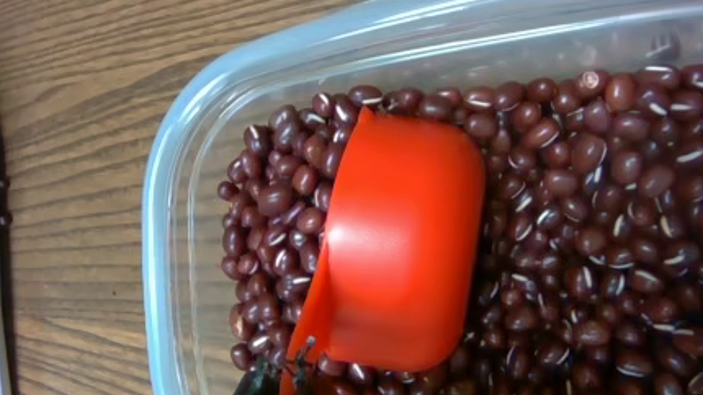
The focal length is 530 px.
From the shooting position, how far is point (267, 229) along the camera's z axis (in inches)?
5.70

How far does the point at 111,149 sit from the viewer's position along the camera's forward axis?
0.778 ft

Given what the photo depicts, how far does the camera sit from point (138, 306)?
9.10 inches

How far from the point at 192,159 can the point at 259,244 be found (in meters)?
0.032

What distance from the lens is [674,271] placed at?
0.371 feet

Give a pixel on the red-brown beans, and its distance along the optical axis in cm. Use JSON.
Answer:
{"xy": [633, 226], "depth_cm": 11.8}

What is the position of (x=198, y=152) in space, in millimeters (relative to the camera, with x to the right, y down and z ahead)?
(-38, -11, 128)

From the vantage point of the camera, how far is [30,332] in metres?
0.265

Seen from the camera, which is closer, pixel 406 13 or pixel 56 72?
pixel 406 13

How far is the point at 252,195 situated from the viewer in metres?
0.148

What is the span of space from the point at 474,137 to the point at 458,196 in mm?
20

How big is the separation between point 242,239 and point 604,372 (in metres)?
0.095

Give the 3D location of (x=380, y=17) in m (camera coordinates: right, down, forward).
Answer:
(0.005, -0.035, 0.104)

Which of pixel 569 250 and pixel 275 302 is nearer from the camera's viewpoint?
pixel 569 250

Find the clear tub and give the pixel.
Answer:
[172, 193]

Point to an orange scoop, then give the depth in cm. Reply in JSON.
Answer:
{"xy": [402, 244], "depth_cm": 11.4}

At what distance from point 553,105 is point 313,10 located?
0.334 feet

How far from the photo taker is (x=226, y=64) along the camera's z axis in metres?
0.117

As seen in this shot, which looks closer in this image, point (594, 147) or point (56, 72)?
point (594, 147)

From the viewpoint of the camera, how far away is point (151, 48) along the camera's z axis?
22.7 centimetres
